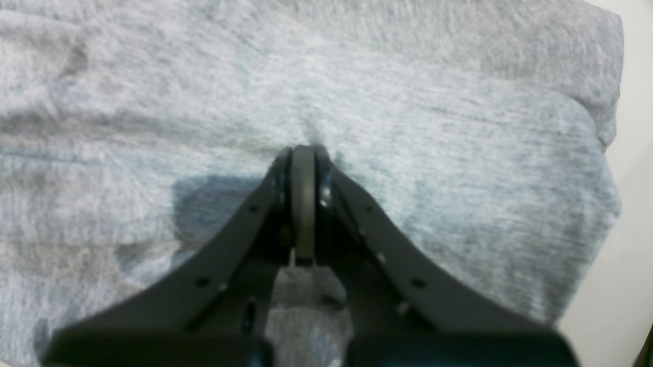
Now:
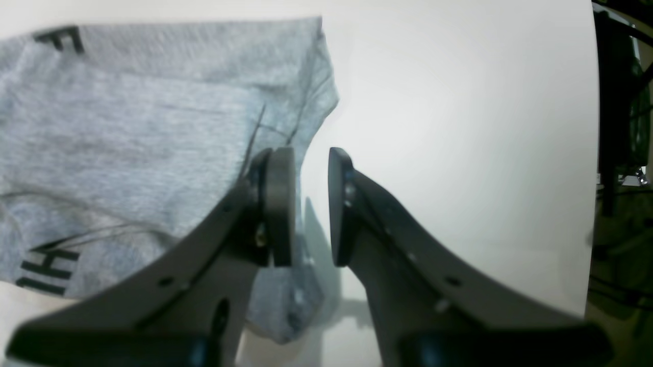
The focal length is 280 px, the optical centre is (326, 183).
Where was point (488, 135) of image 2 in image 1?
[636, 216]
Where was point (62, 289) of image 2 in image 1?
out of view
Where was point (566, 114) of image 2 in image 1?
out of view
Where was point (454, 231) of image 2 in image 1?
hidden
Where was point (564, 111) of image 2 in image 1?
out of view
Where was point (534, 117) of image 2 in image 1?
out of view
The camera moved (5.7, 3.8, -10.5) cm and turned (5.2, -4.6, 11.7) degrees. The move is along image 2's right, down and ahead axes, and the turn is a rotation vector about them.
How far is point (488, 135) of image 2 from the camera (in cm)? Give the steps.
Match in image 1: (636, 216)
Lens distortion: small
With the camera's turn undone = (636, 216) rotated by (-5.2, 4.6, -11.7) degrees = (696, 173)
Shift in x = 696 - 488 = 208 px
Pixels from centre = 696 - 326 = 370 px
Depth = (focal length * move right - pixels from centre * move ahead) / shift = (280 * 5.7 - 370 * (-10.5)) / 208 = (1596 - (-3885)) / 208 = 5481 / 208 = 26.4 cm
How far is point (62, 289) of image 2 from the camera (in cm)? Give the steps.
Match in image 1: out of view, so can't triangulate
Depth by eye ~ 19.0 cm
